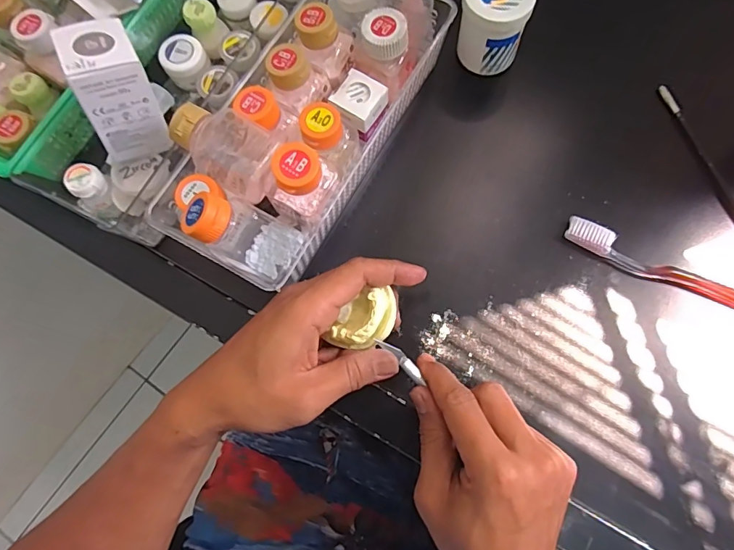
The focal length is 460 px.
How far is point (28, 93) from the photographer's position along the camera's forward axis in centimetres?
37.9

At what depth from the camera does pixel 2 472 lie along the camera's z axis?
2.620ft

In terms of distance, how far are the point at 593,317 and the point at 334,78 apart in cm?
27.7

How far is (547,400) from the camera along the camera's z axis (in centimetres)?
33.2

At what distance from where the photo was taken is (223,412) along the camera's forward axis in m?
0.282

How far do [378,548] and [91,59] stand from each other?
1.523 feet

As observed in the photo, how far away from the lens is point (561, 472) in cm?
26.8

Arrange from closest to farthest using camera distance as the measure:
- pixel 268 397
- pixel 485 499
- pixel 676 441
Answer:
pixel 485 499 < pixel 268 397 < pixel 676 441

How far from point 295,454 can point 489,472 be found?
255 mm

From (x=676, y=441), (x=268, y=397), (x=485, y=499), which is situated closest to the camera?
(x=485, y=499)

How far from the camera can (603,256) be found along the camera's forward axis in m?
0.349

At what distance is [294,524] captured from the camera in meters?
0.426

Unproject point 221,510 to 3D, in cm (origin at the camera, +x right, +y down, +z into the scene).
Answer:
(-13.7, 22.5, 44.5)

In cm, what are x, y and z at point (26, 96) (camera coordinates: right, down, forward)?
(-26.8, -14.1, 38.0)

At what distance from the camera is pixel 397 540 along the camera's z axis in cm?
45.5

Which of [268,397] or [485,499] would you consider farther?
[268,397]

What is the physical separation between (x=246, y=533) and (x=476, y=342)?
0.909 ft

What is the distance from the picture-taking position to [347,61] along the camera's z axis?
37.2 cm

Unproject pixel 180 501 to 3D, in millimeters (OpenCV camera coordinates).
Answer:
(-130, 160, 331)

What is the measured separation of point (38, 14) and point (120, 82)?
0.395ft

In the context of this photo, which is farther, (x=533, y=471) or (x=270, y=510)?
(x=270, y=510)

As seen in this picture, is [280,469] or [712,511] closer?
[712,511]

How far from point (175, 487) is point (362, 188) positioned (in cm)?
26.1
